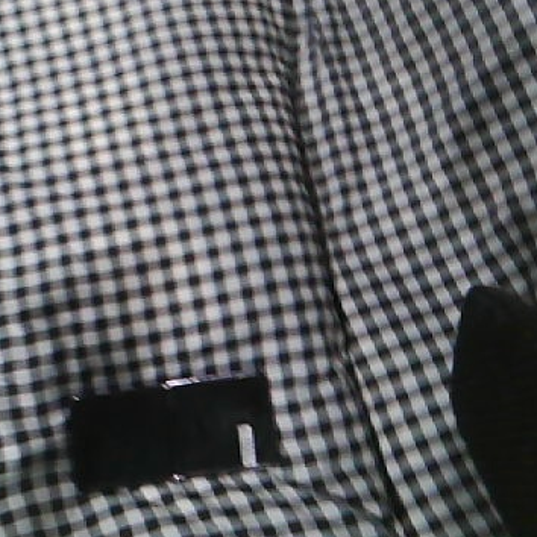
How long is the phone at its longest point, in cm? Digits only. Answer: 16.1
